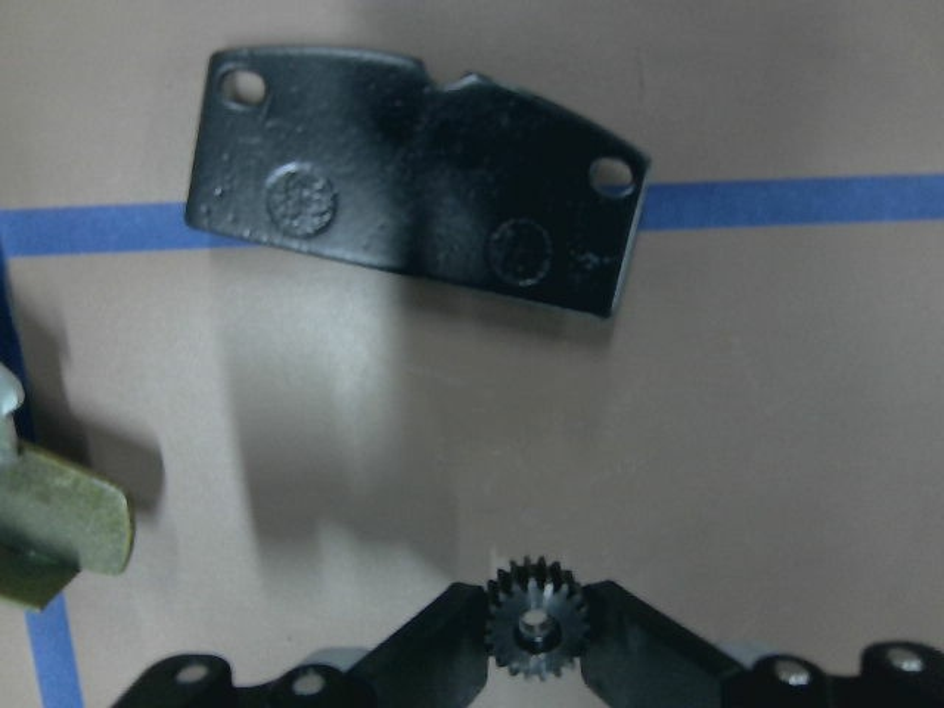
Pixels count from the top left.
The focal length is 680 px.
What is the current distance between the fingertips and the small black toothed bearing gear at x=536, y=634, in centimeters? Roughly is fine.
3 cm
